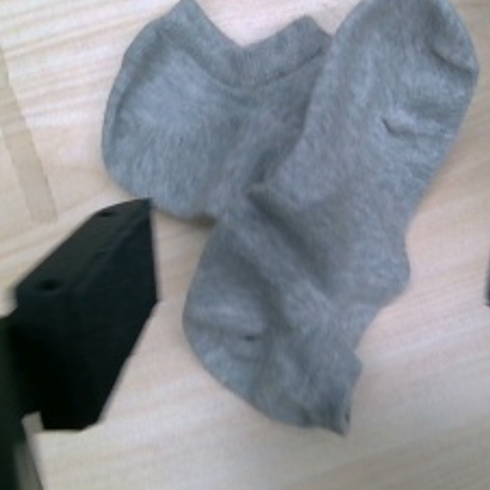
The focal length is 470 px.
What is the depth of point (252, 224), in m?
0.165
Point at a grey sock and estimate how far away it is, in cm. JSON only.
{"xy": [207, 100], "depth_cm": 17.6}
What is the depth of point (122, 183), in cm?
17.5
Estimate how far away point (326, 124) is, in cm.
16.6
